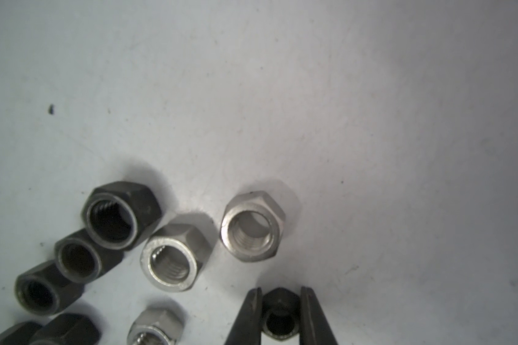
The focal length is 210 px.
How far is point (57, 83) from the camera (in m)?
0.08
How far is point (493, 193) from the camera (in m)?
0.08
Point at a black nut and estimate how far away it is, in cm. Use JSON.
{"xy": [106, 214], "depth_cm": 8.3}
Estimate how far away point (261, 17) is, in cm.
7.1
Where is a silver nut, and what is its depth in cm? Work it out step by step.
Location: (253, 222)
Edge pixels: (222, 220), (282, 232)
Apparent size = √((282 - 222)² + (232 - 220)²) = 61 px
Real size ≈ 2.3 cm
Distance from the camera = focal length × real size / apparent size = 210 × 2.3 / 61 = 7.9 cm
